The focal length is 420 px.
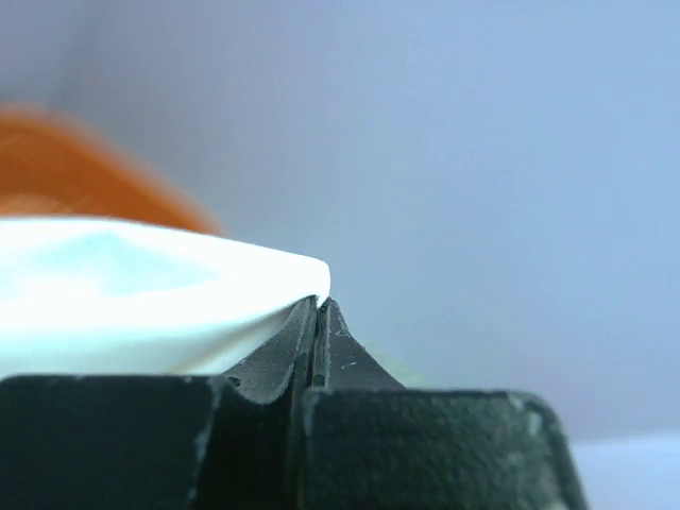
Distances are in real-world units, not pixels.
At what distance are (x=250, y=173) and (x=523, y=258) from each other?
40.0cm

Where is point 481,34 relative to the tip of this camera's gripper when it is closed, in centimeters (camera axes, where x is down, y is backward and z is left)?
(-23.5, -25.1, -14.5)

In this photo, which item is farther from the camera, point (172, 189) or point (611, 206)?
point (172, 189)

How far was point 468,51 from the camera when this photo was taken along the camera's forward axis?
16.24 inches

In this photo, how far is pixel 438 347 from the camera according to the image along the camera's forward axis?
2.571 feet

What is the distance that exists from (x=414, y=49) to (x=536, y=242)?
30.8 centimetres

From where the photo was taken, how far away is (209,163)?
0.561 meters

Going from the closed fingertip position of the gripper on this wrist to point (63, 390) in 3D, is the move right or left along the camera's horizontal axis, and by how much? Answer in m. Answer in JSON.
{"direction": "left", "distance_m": 0.016}

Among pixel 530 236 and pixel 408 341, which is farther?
pixel 408 341

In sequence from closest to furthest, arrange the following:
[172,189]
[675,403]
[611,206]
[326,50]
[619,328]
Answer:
[326,50]
[611,206]
[172,189]
[619,328]
[675,403]

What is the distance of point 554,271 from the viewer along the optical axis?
598 millimetres

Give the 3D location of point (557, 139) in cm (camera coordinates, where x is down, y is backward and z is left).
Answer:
(-13.2, -46.1, -24.4)

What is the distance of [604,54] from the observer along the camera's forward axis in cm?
39.5

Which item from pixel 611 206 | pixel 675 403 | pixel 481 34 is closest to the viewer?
pixel 481 34

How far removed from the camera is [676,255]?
0.541m

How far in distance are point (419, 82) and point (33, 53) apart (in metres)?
0.409

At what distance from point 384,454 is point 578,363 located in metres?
0.851

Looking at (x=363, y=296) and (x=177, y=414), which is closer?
(x=177, y=414)

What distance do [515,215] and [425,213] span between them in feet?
0.380

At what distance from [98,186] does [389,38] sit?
35.2cm

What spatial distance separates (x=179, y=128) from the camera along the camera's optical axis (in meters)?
0.530

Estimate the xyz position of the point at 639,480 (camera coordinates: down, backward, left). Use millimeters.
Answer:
(442, -817, -596)

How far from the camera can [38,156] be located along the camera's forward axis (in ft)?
1.416

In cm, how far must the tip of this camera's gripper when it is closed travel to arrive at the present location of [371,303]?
57.6

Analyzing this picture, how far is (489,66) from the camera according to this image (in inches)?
16.49

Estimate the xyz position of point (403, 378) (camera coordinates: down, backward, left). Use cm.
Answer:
(25.8, -88.7, -13.8)

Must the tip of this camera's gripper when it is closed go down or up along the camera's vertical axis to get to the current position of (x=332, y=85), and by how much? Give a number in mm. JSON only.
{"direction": "up", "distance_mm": 208}
